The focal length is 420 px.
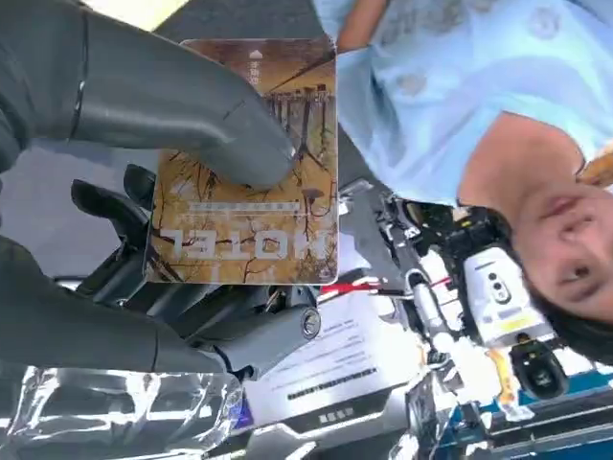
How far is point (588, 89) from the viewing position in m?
0.61

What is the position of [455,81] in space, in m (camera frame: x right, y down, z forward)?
(0.215, -0.215, 0.614)

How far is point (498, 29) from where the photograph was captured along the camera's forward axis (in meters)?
0.59

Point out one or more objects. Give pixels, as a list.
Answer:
- brown card (247, 222)

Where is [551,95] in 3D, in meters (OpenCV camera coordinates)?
(0.347, -0.192, 0.605)

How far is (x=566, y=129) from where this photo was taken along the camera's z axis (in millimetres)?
612

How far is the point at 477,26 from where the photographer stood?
0.59 m

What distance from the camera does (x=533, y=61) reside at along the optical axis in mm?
596

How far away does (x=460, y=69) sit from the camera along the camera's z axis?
608 mm

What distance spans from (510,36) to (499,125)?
4.73 inches

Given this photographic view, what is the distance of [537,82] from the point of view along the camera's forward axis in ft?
1.97

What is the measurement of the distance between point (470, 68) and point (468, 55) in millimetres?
19

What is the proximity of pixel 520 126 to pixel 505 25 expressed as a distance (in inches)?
5.54

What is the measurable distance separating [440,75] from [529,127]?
146 millimetres

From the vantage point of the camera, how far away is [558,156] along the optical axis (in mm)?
597
